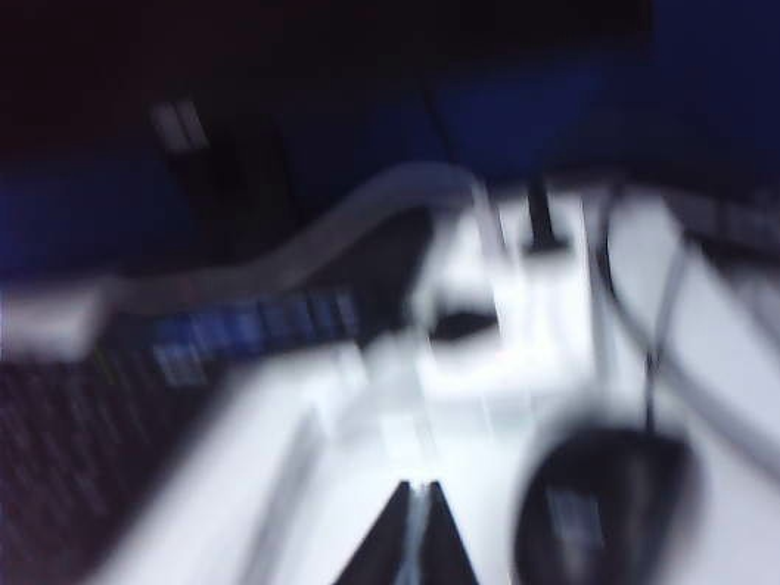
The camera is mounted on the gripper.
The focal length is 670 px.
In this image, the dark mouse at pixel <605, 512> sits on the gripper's right.
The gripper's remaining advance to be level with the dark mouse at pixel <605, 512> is 94 millimeters.
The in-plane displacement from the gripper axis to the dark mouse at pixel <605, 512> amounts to 52 millimeters to the right and 134 millimeters down.
